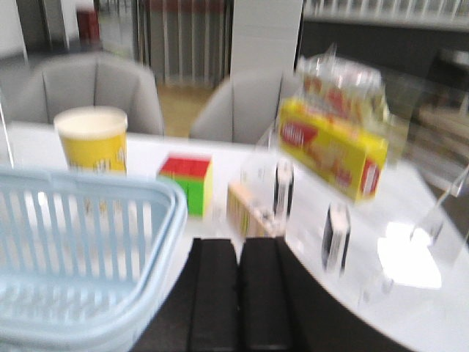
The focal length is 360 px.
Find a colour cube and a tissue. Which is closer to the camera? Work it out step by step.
Colour cube: at (187, 180), depth ≈ 63.6 cm
Tissue: at (335, 239), depth ≈ 44.4 cm
Comparison: 44.4 < 63.6
Closer: tissue
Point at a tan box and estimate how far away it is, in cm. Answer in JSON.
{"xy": [245, 209], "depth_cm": 58.5}
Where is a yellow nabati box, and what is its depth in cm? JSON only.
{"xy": [334, 149], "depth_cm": 49.9}
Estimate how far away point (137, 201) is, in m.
0.45
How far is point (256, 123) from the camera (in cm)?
112.8
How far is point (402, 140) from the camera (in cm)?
46.9
